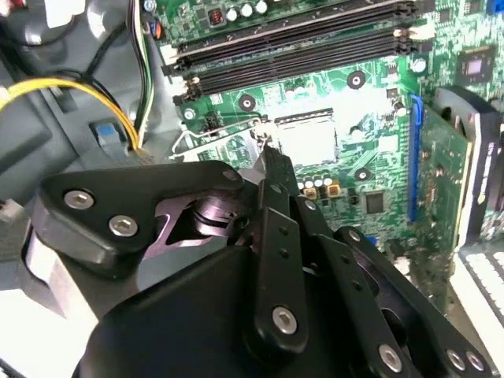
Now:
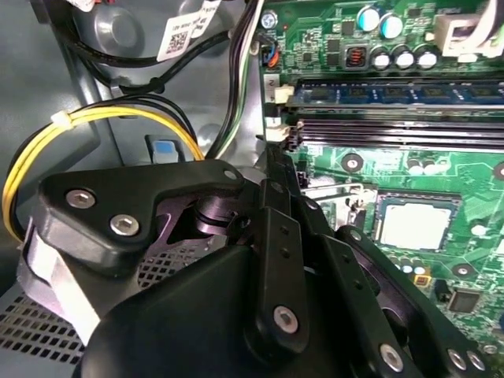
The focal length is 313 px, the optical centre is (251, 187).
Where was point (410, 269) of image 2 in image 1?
[321, 182]
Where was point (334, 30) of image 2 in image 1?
[197, 1]
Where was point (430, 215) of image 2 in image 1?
[317, 130]
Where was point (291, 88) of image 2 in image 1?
[175, 49]
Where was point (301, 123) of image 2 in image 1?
[197, 78]
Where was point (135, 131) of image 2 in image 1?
[79, 121]
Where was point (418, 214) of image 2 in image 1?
[308, 132]
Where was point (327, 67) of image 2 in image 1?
[202, 31]
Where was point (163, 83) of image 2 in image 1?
[91, 75]
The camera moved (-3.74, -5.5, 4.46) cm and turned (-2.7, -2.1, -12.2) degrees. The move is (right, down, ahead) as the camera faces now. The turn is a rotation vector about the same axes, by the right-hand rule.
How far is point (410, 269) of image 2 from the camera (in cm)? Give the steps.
In image 1: (321, 182)
Lens distortion: small
Corrected for the turn = (321, 182) rotated by (2.7, 2.1, 12.2) degrees = (334, 184)
Shift in y = 184 - 269 = -85 px
Pixels from centre = 184 - 187 = -3 px
Depth = (focal length × move down - pixels from centre × move ahead) / shift = (313 × (-5.5) - (-3) × 4.46) / (-85) = (-1721.5 - (-13.38)) / (-85) = -1708.12 / (-85) = 20.1 cm
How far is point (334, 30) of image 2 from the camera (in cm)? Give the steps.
In image 1: (197, 1)
Lens distortion: small
Corrected for the turn = (197, 1) rotated by (2.7, 2.1, 12.2) degrees = (250, -25)
Shift in x = 250 - 334 = -84 px
Pixels from centre = 250 - 251 = -1 px
Depth = (focal length × move right - pixels from centre × move ahead) / shift = (313 × (-3.74) - (-1) × 4.46) / (-84) = (-1170.62 - (-4.46)) / (-84) = -1166.16 / (-84) = 13.9 cm
